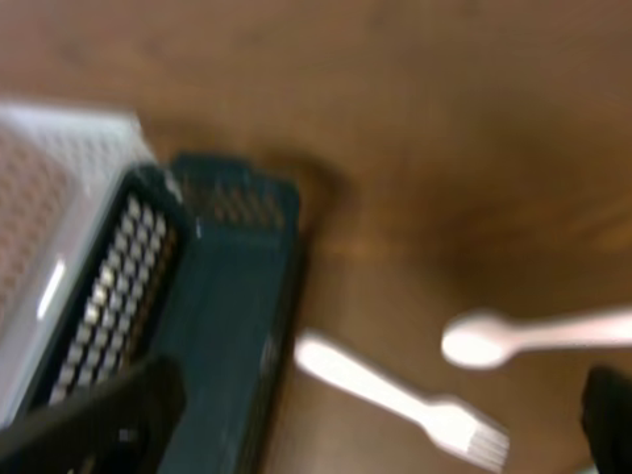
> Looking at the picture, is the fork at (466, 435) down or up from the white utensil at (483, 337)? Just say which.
down
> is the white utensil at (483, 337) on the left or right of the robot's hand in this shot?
right
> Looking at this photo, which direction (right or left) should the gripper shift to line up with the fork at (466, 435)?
right
